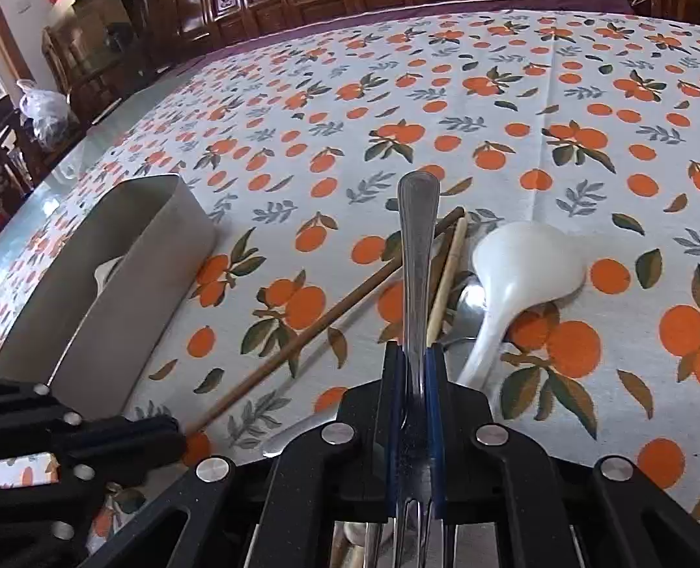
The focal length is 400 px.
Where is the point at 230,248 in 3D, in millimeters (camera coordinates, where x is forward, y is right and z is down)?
(275, -85, -24)

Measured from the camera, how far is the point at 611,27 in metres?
0.344

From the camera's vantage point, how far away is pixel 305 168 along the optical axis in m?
0.310

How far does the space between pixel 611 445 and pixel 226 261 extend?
0.248 metres

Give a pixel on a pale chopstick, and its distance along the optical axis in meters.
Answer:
[448,274], 0.194 meters

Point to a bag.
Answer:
(44, 105)

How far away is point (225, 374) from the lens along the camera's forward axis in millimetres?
208

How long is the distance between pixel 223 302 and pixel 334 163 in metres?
0.136

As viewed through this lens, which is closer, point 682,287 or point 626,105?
point 682,287

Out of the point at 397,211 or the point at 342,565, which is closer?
the point at 342,565

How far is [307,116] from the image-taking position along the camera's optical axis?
37.5cm

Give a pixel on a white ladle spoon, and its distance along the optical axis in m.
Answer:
(526,261), 0.165 m

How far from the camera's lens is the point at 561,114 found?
254mm

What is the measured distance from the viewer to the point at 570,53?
0.316 m

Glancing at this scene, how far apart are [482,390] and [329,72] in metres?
0.431

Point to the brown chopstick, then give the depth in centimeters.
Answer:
(311, 333), 20.4 centimeters

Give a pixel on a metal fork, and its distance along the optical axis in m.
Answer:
(419, 235), 0.154 m

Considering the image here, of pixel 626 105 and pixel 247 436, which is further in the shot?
pixel 626 105

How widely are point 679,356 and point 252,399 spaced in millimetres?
200

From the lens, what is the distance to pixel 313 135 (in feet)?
1.125

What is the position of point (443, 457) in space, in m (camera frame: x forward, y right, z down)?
(0.077, 0.018, 0.037)

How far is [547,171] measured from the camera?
22.1 cm

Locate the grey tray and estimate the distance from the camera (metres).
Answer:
(155, 235), 0.232 metres
